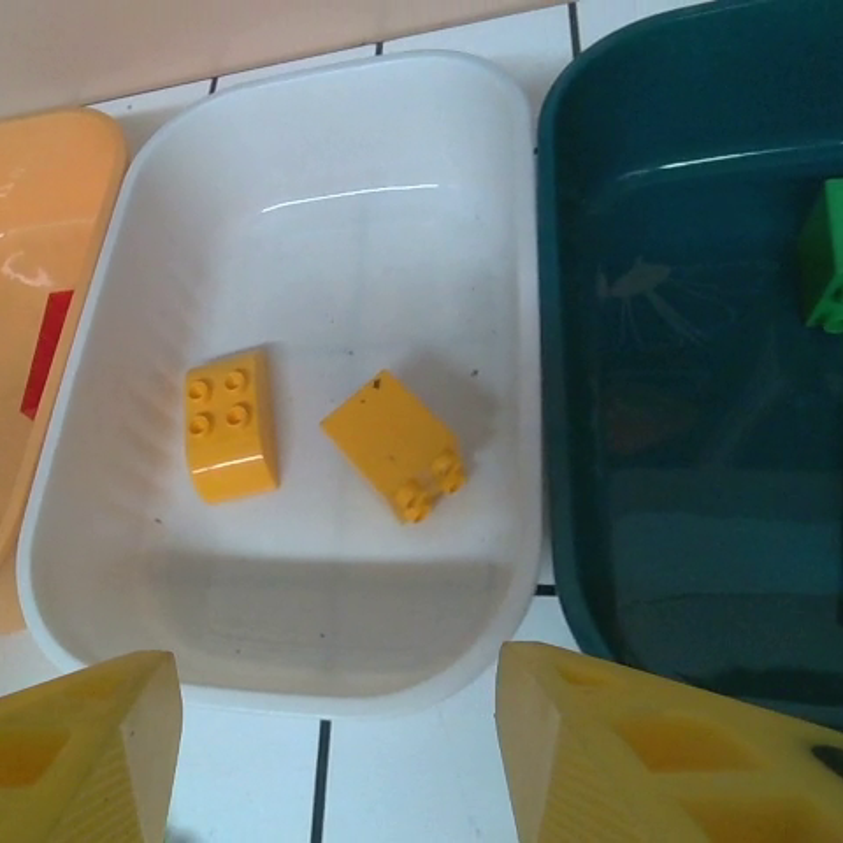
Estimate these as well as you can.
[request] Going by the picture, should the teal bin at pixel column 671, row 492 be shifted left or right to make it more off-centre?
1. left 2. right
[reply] 2.
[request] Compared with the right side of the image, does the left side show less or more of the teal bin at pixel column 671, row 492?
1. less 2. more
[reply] 1.
